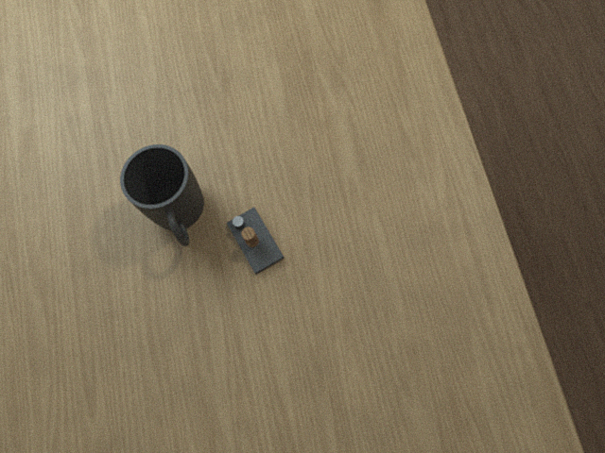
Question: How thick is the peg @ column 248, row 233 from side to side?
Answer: 2 cm

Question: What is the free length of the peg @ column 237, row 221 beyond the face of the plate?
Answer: 2 cm

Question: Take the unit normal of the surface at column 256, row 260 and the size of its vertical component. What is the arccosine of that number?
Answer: 0°

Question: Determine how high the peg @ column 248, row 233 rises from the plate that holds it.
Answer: 4 cm

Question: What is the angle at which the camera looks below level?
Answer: 70°

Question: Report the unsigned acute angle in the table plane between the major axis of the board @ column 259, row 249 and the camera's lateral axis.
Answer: 60°

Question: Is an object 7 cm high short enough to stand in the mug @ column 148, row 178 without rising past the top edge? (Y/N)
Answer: Y

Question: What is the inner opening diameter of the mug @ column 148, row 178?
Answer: 8 cm

